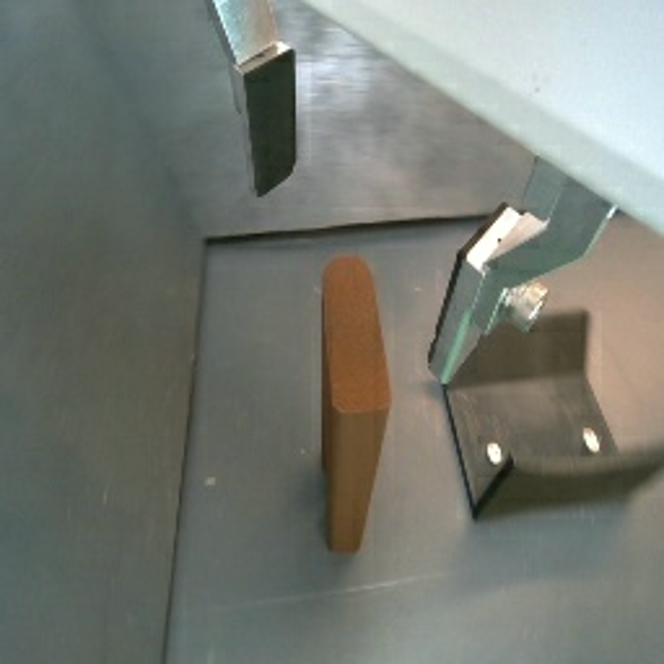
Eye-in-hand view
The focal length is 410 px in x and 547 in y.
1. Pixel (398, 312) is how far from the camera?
36.9 cm.
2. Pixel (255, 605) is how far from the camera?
26.1 cm.
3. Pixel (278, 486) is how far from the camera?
29.6 cm.
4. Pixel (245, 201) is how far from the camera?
39.7 cm.
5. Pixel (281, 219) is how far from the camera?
40.1 cm.
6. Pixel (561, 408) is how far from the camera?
31.7 cm.
